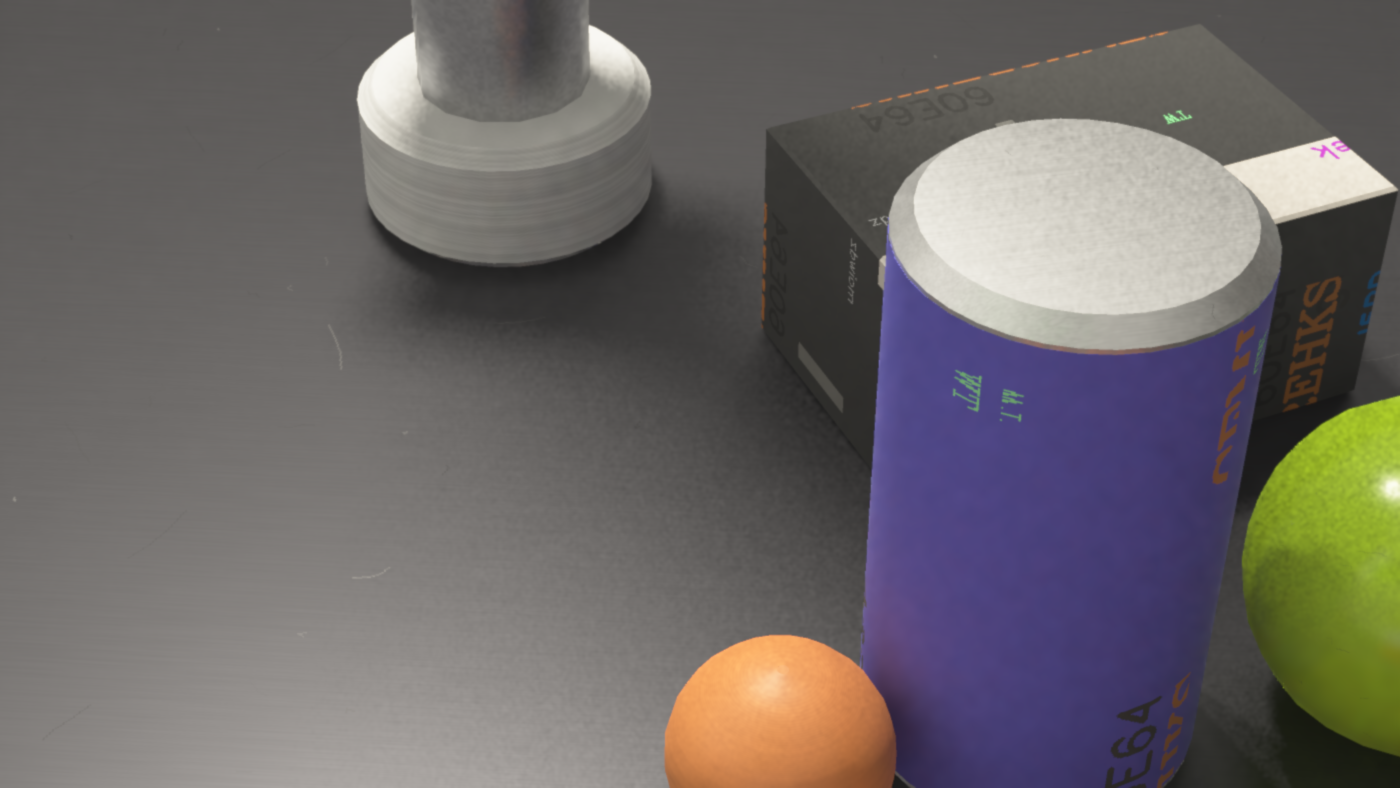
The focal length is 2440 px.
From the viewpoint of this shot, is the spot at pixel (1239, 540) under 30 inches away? Yes
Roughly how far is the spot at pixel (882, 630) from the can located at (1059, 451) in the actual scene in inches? 2.7 inches
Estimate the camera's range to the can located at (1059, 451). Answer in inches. 15.8 inches
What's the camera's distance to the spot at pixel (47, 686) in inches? 19.4 inches
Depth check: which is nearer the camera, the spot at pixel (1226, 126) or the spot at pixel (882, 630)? The spot at pixel (882, 630)
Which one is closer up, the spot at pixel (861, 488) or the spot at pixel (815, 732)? The spot at pixel (815, 732)
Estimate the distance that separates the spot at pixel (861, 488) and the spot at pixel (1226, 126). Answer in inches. 4.6 inches
